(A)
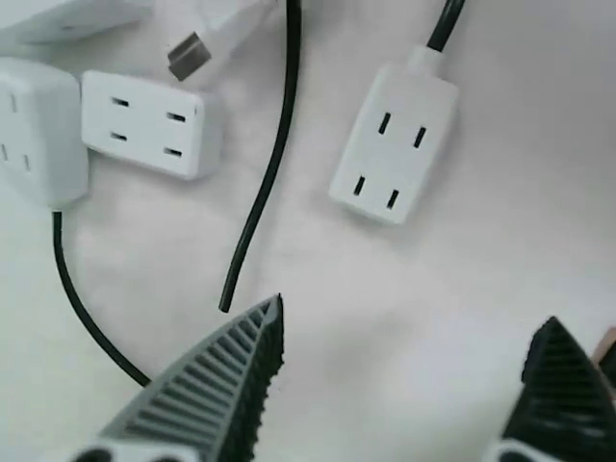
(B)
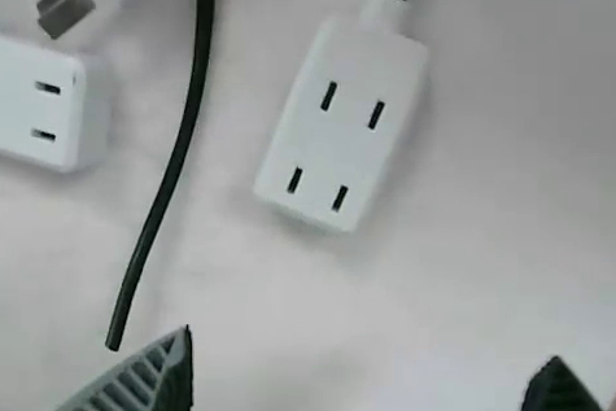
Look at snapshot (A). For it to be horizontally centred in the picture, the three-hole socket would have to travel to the right.
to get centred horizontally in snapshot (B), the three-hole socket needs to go right.
